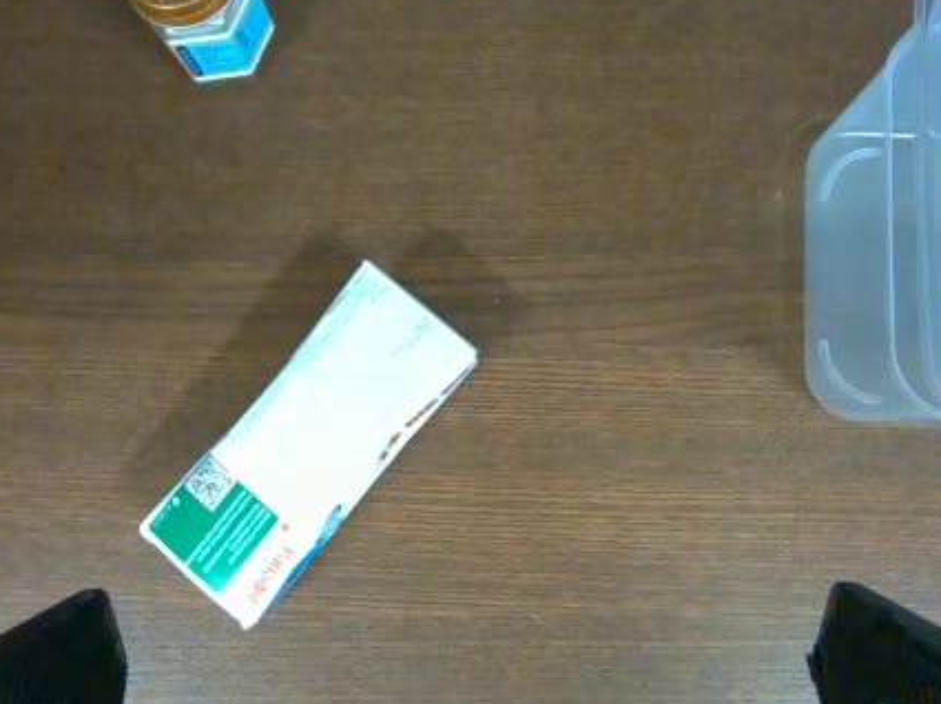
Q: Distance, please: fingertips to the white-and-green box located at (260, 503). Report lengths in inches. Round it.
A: 6
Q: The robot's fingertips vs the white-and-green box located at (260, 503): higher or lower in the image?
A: lower
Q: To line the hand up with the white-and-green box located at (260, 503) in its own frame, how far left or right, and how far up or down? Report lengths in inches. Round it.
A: left 3, then down 3
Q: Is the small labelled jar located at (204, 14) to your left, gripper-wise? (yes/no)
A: yes
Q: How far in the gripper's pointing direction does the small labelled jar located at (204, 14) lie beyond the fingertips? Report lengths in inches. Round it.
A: 8
